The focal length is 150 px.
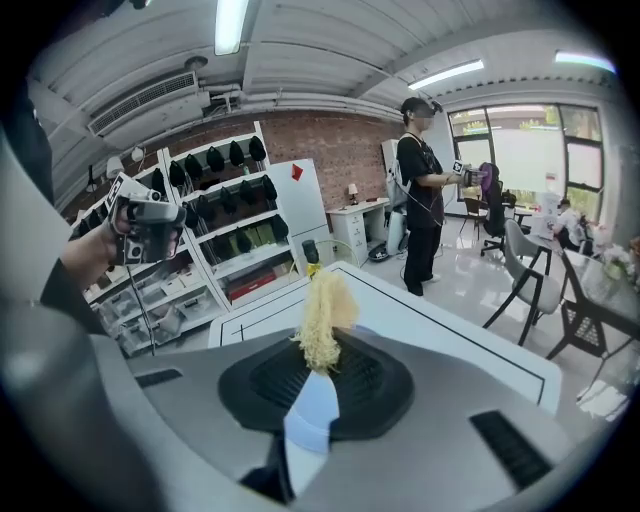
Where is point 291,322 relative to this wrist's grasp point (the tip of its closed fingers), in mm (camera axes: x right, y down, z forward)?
(-71, 152, 309)

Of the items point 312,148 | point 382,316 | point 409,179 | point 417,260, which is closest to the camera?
point 382,316

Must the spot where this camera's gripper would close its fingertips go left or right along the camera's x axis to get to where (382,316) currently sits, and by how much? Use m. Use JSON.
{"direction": "right", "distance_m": 0.171}

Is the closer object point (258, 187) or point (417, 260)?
point (417, 260)

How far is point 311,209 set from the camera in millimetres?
1816

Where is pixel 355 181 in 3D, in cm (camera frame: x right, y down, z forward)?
(71.1, -135.7, 268.4)

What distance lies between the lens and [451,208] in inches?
111.96

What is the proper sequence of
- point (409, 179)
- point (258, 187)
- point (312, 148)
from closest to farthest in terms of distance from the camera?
point (409, 179)
point (258, 187)
point (312, 148)

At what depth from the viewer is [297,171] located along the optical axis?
5.252 ft

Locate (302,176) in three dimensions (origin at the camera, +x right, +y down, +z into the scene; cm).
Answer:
(-18.2, -88.5, 164.3)

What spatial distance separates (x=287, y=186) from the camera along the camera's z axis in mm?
1602

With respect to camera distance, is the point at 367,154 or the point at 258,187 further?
the point at 367,154

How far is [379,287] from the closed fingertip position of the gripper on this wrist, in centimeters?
40.7

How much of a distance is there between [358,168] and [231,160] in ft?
7.438

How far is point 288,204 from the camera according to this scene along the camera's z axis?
1669 millimetres

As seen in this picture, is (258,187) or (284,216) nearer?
(284,216)

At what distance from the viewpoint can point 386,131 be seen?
2.729 metres

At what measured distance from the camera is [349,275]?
0.563 meters

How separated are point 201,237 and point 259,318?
1350mm

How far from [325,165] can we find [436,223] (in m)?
2.048

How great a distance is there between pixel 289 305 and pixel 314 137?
265.0cm

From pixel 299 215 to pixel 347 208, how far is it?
0.978 meters

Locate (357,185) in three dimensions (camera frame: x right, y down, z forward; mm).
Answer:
(757, -1294, 2724)

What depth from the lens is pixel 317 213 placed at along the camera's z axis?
1.865 meters

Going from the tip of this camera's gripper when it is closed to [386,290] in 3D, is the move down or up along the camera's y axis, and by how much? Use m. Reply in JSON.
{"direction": "down", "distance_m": 0.063}

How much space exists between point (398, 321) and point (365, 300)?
0.382 feet

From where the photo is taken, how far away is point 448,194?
9.195 feet
